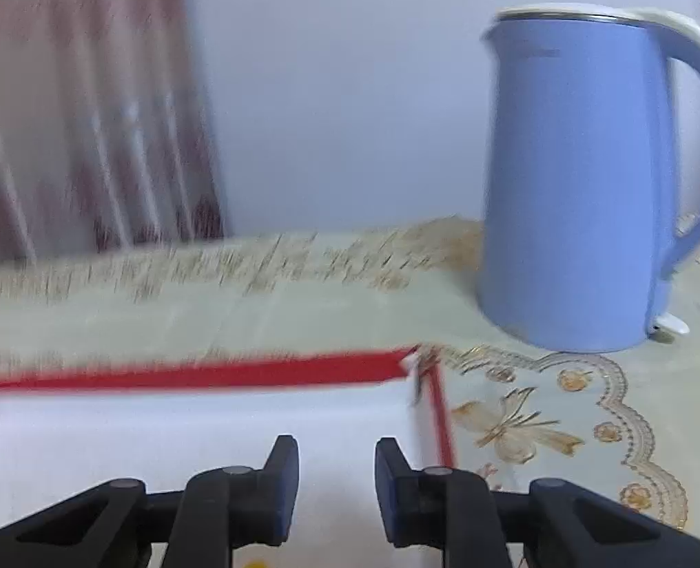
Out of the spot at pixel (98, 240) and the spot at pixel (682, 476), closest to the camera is the spot at pixel (682, 476).
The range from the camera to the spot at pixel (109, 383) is 29.7 centimeters.
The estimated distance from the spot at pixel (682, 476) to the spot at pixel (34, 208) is 112.3 centimeters.
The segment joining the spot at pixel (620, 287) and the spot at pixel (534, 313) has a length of 6.4 centimeters.
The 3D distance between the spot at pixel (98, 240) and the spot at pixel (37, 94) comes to 38.8 centimeters.
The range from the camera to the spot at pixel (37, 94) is 88.4 centimeters.
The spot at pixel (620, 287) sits 31.3 centimeters from the camera.
